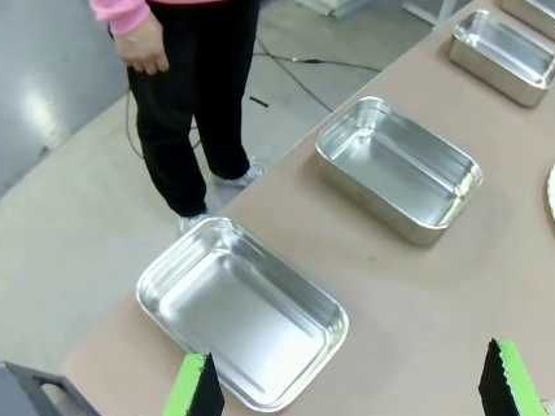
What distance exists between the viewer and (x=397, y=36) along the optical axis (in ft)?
7.109

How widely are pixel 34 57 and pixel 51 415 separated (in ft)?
6.029

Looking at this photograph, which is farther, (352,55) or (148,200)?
(352,55)

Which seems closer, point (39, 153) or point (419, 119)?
point (419, 119)

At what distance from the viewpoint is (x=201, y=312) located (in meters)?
0.476

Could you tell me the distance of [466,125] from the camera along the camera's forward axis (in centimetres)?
64.3

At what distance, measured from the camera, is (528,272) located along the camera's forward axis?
0.514 meters

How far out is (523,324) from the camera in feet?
1.566

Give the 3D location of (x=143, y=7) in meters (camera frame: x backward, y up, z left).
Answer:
(-0.729, 0.341, 0.231)

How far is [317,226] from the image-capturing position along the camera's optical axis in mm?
539

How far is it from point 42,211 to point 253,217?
4.414 ft

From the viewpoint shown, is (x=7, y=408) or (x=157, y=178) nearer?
(x=7, y=408)

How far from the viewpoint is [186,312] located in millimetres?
476

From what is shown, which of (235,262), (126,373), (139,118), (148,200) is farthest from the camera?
(148,200)

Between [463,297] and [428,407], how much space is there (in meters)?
0.135

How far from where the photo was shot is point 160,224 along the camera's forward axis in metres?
1.578

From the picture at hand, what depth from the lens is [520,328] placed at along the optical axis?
1.559 feet

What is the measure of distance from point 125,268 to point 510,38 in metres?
1.291

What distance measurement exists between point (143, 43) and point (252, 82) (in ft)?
3.935

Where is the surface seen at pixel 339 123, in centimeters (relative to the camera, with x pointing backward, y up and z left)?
(-56.5, 10.3, -7.4)

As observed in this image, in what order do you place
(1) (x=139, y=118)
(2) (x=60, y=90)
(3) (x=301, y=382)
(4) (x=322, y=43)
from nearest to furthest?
(3) (x=301, y=382) → (1) (x=139, y=118) → (2) (x=60, y=90) → (4) (x=322, y=43)

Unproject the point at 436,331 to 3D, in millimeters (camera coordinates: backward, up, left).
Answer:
(-474, -132, -170)

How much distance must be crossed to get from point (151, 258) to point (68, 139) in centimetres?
67.0
